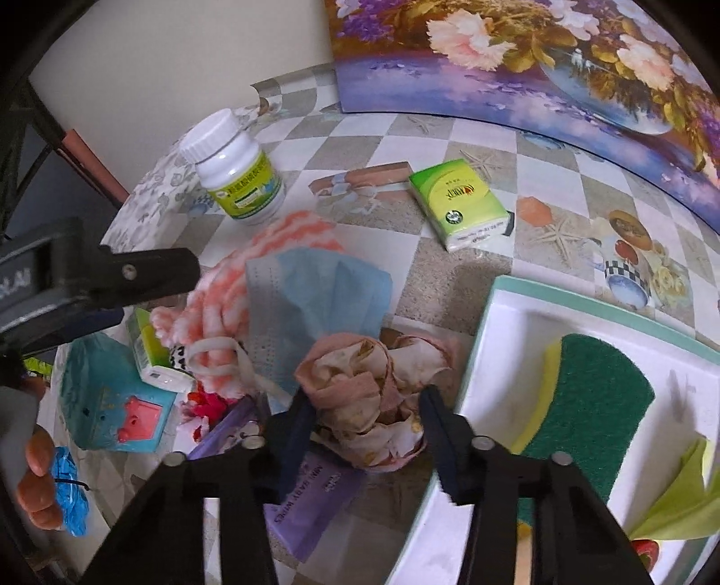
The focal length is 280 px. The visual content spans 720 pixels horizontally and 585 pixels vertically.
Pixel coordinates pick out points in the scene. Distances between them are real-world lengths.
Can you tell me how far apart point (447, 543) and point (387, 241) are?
0.651 ft

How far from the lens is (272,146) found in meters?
0.283

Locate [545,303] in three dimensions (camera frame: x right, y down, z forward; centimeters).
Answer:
(10.1, -0.8, 13.1)

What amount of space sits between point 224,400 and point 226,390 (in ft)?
0.132

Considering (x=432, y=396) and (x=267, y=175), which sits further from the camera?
(x=267, y=175)

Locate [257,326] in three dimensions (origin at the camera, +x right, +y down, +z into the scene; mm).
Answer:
(-51, 4, 125)

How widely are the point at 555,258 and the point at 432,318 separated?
102 mm

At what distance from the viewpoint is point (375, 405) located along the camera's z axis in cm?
10.9

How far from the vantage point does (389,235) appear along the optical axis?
0.192 m

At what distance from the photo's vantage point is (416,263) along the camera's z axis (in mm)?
179

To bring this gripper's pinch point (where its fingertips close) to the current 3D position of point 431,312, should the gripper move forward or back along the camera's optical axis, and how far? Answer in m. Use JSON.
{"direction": "forward", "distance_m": 0.036}

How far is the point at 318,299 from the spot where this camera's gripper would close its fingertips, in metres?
0.051

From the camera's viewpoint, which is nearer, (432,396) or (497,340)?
(432,396)

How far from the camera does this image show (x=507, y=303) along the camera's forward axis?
14.4 centimetres

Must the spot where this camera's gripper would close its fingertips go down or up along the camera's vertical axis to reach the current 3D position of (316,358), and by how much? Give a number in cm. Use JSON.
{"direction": "up", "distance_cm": 1.9}

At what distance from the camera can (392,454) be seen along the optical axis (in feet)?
0.382

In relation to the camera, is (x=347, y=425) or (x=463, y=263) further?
(x=463, y=263)

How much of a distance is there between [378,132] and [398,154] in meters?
0.049

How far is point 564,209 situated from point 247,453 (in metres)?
0.252

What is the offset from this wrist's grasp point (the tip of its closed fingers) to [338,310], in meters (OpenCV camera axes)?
(-0.014, -0.040, 0.007)

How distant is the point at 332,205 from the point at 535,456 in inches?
8.77

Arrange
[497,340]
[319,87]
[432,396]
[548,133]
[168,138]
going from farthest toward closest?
1. [168,138]
2. [319,87]
3. [548,133]
4. [497,340]
5. [432,396]

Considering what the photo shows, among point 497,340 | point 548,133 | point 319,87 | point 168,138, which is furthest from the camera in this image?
point 168,138

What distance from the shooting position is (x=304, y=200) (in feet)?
0.743

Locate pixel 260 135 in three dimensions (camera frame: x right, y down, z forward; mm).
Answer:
(-146, -256, 307)

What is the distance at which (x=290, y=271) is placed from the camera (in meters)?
0.125

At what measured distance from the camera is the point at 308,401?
105mm
